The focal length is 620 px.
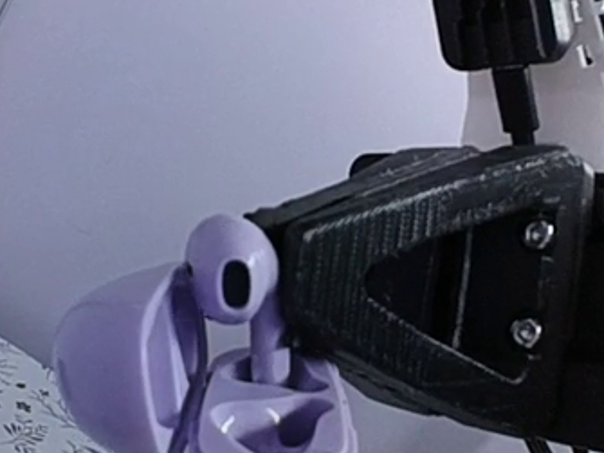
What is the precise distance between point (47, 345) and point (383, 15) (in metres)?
0.558

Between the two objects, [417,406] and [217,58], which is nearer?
[417,406]

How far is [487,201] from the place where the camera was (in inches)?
4.53

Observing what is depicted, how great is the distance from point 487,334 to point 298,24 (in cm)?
58.8

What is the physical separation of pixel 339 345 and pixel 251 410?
0.027m

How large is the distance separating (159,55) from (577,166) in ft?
2.016

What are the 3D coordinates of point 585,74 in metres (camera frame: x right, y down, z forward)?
(0.082, -0.042, 0.160)

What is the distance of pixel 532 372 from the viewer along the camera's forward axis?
124 millimetres

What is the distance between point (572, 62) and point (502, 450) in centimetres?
65.0

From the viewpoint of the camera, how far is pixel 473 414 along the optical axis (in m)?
0.117

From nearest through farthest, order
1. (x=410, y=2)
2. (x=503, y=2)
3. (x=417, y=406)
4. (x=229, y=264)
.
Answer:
(x=229, y=264), (x=417, y=406), (x=503, y=2), (x=410, y=2)

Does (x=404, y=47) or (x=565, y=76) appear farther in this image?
(x=404, y=47)

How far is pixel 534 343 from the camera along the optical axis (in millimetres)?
125

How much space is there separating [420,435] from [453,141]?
1.135 feet

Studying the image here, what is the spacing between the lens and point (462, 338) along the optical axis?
13.5 cm

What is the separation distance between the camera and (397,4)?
0.655 m

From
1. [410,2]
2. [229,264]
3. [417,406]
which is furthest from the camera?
[410,2]

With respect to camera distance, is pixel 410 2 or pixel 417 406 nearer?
pixel 417 406

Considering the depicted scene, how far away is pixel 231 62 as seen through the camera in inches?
26.30

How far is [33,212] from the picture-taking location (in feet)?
2.268

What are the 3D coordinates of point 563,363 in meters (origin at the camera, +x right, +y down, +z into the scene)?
(0.060, 0.032, 0.130)

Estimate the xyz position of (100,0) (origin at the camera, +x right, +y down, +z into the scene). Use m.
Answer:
(-0.240, -0.267, 0.670)

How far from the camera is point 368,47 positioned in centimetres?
66.0
